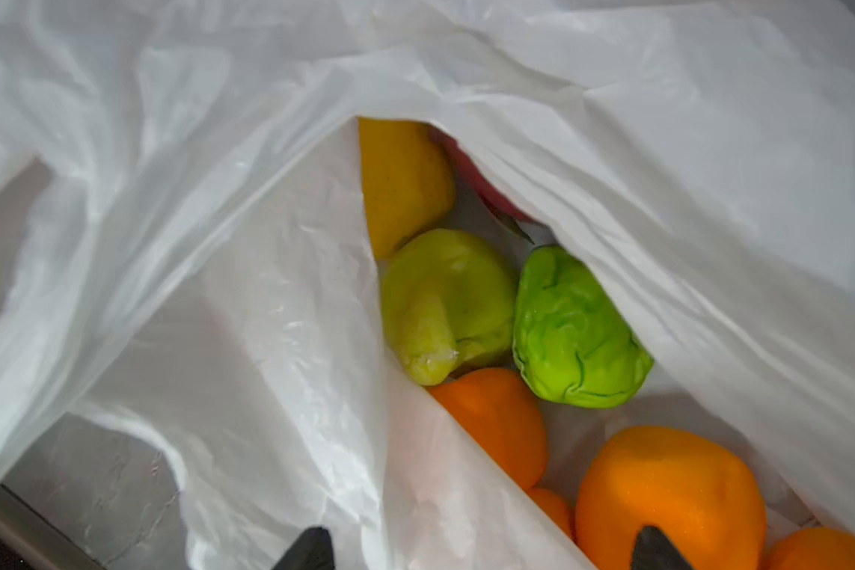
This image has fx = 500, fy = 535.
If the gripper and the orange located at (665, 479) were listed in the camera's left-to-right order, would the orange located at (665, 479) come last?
yes
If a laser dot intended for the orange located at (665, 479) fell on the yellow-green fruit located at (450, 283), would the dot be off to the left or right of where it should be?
left
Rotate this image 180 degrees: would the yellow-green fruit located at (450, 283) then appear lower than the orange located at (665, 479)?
yes
